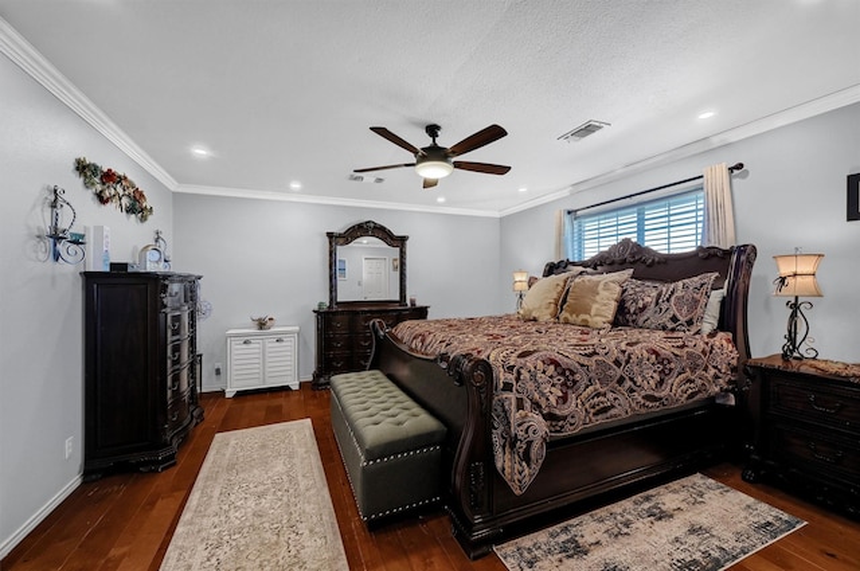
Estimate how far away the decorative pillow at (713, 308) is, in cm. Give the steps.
Edges: (718, 289), (707, 335)
True size ≈ 37.8 cm
Size in the image = √((718 - 707)² + (335 - 289)²) = 47 px
Focal length ≈ 350 px
Depth = focal length × true size / size in the image = 350 × 37.8 / 47 = 281.5 cm
